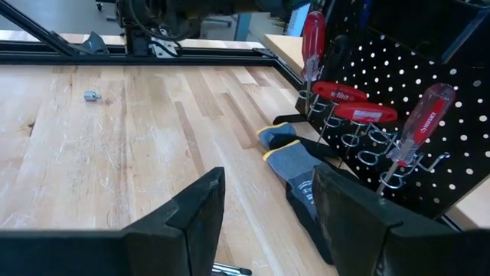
| gripper lateral delta to the red-handled screwdriver at (434, 103) | 0.16 metres right |
| end effector to the red-handled screwdriver at (434, 103) axial | 0.13 metres |
